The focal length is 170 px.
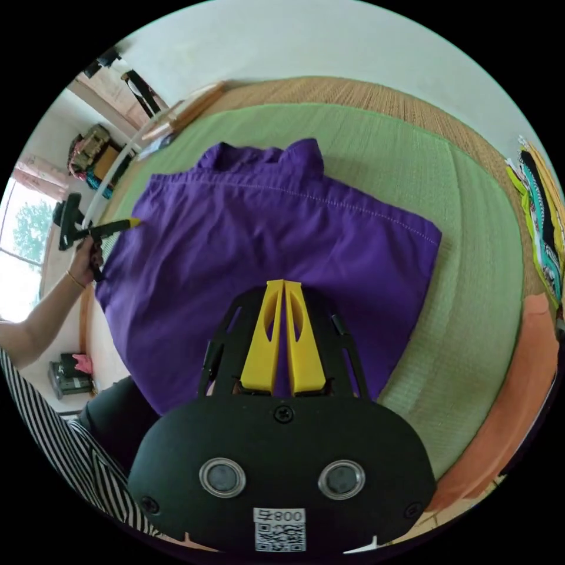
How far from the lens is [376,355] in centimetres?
20.2

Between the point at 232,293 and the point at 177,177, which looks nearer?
the point at 232,293

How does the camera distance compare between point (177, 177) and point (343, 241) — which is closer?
point (343, 241)

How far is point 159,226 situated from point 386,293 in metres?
0.510

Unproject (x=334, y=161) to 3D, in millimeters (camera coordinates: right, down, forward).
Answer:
(100, -258, 276)

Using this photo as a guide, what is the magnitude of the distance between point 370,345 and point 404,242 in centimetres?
15.6

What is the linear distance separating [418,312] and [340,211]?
19.1 cm

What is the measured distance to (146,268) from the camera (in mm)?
313

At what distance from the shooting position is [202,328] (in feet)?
0.838

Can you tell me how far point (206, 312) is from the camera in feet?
0.868

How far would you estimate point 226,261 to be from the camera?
27.2cm

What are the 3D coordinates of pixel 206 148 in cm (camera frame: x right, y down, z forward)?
(-25.8, -44.9, 38.9)

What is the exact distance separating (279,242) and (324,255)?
73 millimetres

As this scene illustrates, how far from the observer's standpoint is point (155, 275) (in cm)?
29.2

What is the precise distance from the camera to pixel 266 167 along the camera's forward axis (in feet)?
0.910

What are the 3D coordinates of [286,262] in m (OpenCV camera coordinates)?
(0.000, -0.038, 0.252)

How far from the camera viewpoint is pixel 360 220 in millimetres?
221

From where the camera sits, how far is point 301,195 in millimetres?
248

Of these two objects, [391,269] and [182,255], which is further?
[182,255]

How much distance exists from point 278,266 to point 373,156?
312mm
